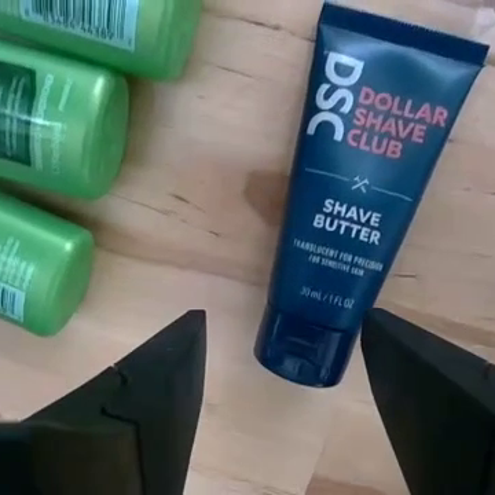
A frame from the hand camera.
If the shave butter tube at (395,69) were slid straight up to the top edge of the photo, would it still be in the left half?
No
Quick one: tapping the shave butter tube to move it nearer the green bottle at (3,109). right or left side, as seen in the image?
Right
